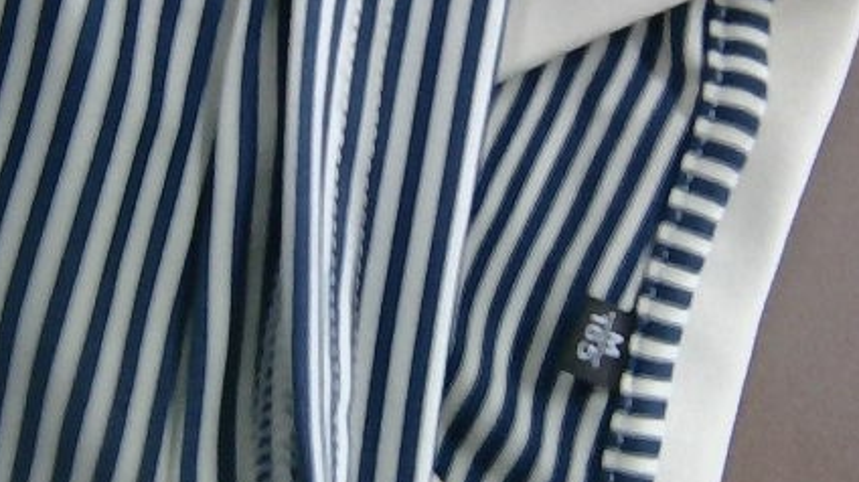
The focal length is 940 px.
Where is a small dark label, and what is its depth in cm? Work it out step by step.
Position in the image: (594, 353)
Edges: (585, 379), (613, 307)
Span in pixels = sqrt((613 - 585)^2 + (379 - 307)^2) = 77 px
True span ≈ 1.3 cm
Distance from the camera = focal length * true span / span in pixels = 940 * 1.3 / 77 = 15.9 cm
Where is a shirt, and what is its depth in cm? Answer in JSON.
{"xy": [181, 124], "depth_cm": 14.6}
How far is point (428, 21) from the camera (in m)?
0.151
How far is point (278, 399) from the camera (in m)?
0.144
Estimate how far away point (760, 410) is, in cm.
18.3
